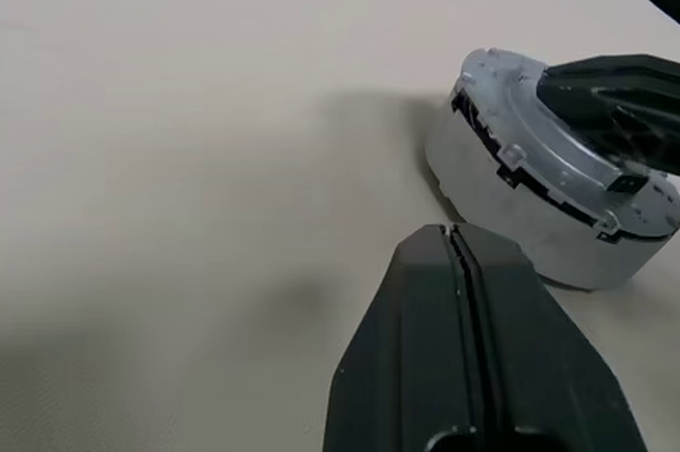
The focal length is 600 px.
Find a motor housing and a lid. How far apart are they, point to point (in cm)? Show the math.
Motor housing: pixel (523, 216), depth ≈ 19.2 cm
Lid: pixel (552, 145), depth ≈ 18.5 cm
Gap in the image plane ≈ 2.3 cm
Depth gap = 19.2 - 18.5 = 0.7 cm
Total distance = √(gap in the image plane² + depth gap²) = √(2.3² + 0.7²) = 2.4 cm
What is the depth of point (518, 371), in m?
0.062
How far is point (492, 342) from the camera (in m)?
0.066
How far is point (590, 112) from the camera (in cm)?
18.0
